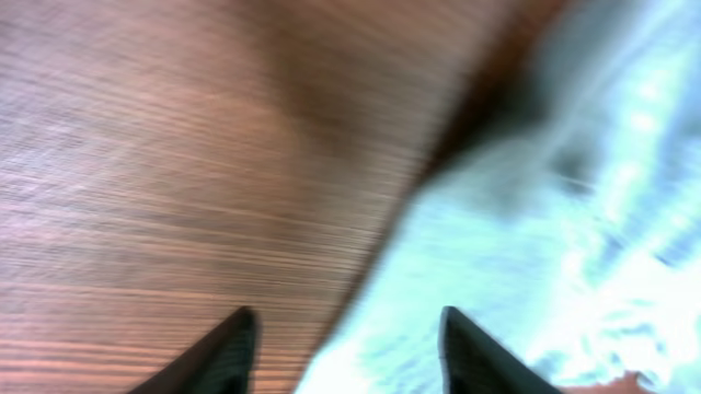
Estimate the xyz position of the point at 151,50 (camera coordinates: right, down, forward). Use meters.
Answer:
(-0.041, -0.030, 0.072)

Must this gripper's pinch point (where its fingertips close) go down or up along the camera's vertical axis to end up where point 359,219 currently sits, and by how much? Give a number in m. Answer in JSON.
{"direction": "up", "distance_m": 0.027}

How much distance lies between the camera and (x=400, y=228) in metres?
0.12

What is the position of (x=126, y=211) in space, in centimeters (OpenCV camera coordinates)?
(-5.8, 0.4, 9.2)

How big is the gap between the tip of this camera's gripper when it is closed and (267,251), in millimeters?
34

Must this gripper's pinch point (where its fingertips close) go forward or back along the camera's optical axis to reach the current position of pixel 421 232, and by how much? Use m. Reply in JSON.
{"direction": "forward", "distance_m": 0.026}

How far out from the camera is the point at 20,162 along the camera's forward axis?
7.8 cm

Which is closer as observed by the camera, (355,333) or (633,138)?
(633,138)

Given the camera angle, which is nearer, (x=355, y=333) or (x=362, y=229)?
(x=362, y=229)

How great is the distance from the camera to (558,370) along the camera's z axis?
208mm

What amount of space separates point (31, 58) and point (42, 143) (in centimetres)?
1.9

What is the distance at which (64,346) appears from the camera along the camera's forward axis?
11.3 cm

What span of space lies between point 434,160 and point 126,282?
99mm

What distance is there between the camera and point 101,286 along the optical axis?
0.10 meters

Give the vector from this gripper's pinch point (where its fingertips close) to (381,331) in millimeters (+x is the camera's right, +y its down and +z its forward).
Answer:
(14, 23, 57)

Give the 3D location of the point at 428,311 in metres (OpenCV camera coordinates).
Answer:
(0.031, 0.046, 0.142)

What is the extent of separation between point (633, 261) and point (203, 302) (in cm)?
18.5

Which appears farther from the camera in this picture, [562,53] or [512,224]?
[512,224]

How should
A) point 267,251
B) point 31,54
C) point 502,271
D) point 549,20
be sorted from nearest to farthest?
point 31,54 → point 549,20 → point 267,251 → point 502,271

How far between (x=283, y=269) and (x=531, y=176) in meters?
0.09

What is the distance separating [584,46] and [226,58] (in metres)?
0.09

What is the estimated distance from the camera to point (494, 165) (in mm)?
109

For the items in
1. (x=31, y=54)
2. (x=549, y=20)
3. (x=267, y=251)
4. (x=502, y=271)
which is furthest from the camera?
(x=502, y=271)

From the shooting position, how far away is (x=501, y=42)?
90 mm

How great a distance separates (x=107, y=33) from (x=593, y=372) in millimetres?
290

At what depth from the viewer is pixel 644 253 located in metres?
0.16

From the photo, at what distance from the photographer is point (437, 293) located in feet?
0.45
